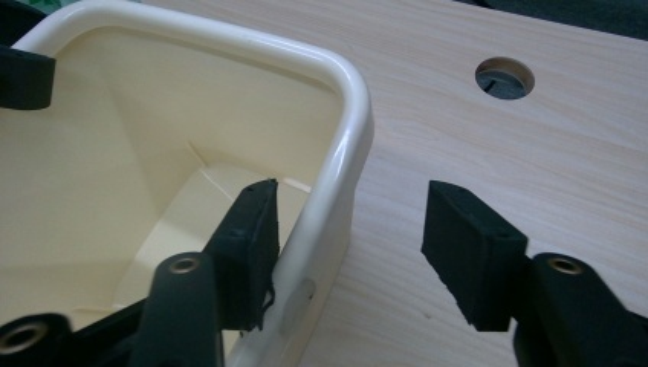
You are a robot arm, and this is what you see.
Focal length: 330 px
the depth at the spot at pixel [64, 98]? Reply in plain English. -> The spot at pixel [64, 98] sits 16.7 cm from the camera.
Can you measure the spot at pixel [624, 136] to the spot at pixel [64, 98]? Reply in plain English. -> In the real scene, the spot at pixel [624, 136] and the spot at pixel [64, 98] are separated by 37.9 cm, point to point.
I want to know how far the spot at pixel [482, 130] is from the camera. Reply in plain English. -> The camera is separated from the spot at pixel [482, 130] by 27.2 cm.
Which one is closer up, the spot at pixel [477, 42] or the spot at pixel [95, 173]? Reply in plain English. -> The nearer to the camera, of the spot at pixel [477, 42] and the spot at pixel [95, 173], is the spot at pixel [95, 173].
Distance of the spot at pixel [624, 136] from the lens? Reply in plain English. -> The spot at pixel [624, 136] appears at a camera distance of 25.8 cm.
